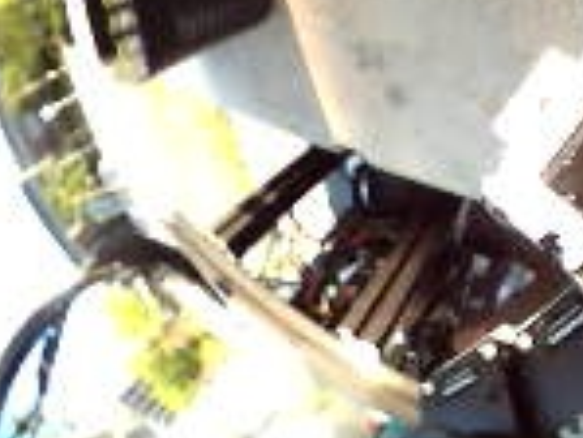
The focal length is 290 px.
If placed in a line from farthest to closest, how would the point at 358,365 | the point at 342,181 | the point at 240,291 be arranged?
the point at 342,181, the point at 240,291, the point at 358,365

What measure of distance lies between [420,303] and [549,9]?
0.546 m

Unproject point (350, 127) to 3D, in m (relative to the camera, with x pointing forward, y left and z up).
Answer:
(0.317, -0.061, 0.100)

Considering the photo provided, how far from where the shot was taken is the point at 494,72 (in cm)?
15.6

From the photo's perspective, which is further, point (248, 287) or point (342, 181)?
point (342, 181)

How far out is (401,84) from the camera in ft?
0.743

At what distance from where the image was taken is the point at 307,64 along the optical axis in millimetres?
294

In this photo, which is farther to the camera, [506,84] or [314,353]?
[314,353]

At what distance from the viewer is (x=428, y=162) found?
27.2 centimetres

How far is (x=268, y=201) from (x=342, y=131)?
188mm

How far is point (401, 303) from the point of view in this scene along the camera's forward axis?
0.329 meters

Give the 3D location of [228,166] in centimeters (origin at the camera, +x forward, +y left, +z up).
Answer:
(232.3, 47.8, 37.2)

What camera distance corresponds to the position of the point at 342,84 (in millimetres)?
278

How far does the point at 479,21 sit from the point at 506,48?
28 millimetres

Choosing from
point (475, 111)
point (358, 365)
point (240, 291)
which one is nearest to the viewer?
point (475, 111)

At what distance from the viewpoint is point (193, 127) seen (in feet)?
7.929

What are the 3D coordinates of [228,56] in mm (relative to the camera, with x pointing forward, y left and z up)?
(396, 103, 218)

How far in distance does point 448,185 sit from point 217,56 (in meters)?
0.378

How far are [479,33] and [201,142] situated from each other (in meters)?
2.544

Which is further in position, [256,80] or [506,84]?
[256,80]

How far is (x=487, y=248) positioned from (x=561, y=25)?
0.543 metres

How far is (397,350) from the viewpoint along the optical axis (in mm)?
495

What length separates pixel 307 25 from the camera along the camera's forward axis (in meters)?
0.255
